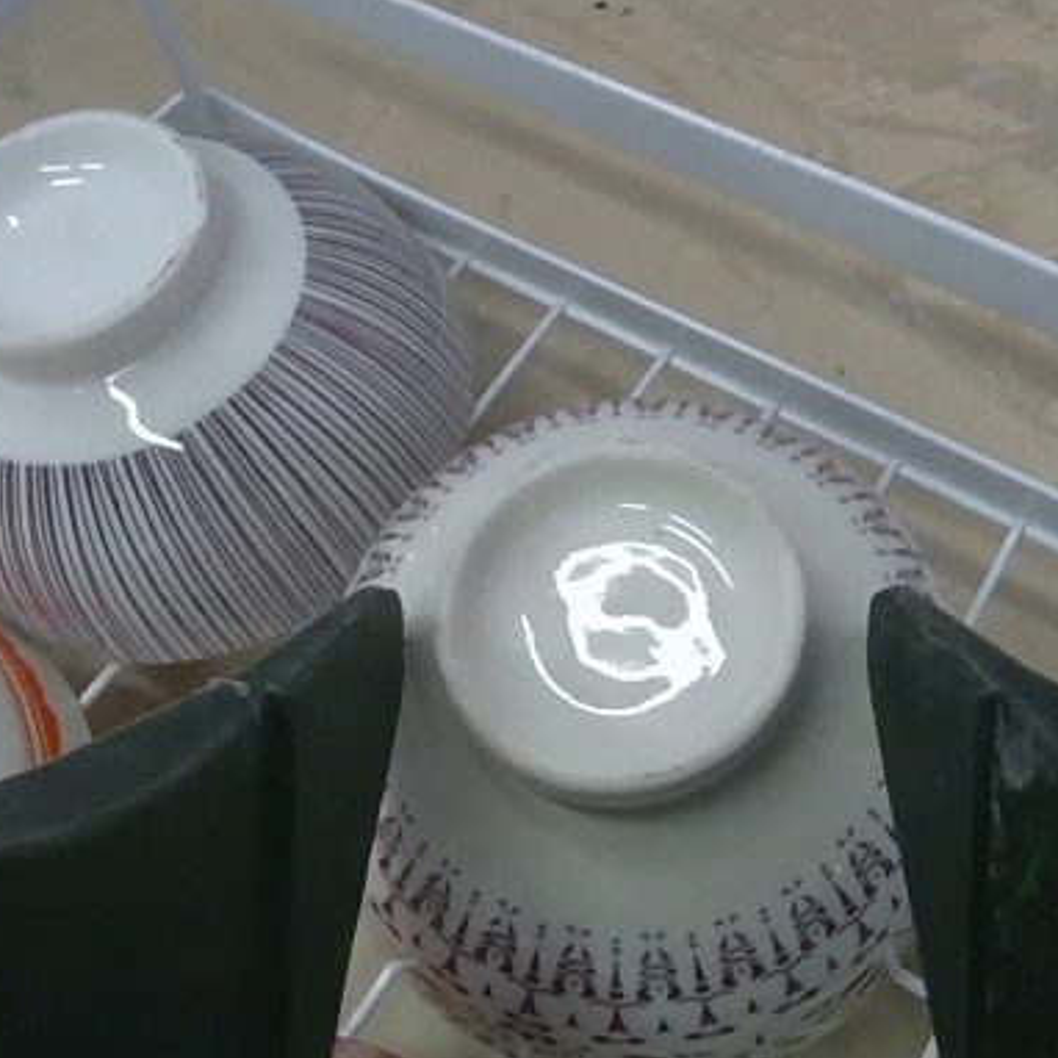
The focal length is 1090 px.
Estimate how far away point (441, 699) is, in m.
0.142
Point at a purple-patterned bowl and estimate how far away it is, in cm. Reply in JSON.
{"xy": [184, 364], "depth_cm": 17.5}
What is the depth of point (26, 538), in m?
0.179
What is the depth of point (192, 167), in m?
0.177
